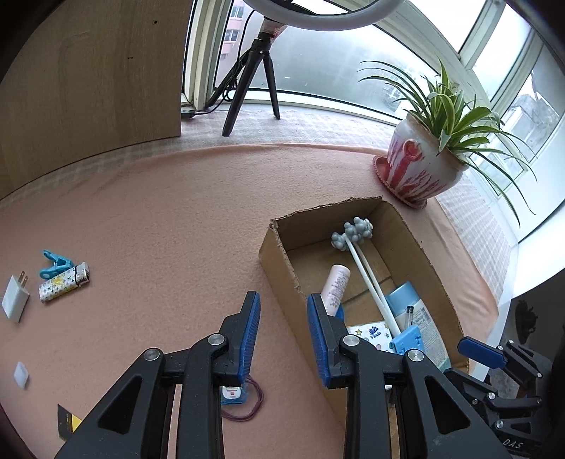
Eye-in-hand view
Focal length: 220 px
Does the gap between the lens and the box seen at x=279, y=264 exceed 10 cm? Return a boolean.
Answer:
True
Does the gap between the lens and the pink bottle seen at x=335, y=286 exceed 40 cm? Return a boolean.
Answer:
False
Does the gap between the lens and the spot at x=111, y=237 exceed 40 cm? Return a boolean.
Answer:
False
Does the gap between the lens and the spot at x=463, y=204 exceed 120 cm? Return a boolean.
Answer:
False
Does the gap between the lens and the spot at x=131, y=306 exceed 10 cm? Return a boolean.
Answer:
True
Does the gap between the lens and the spot at x=348, y=246 exceed 40 cm? Return a boolean.
Answer:
False
What depth would a depth sensor at the camera report for the spot at x=339, y=328?
Answer:
8.7 cm
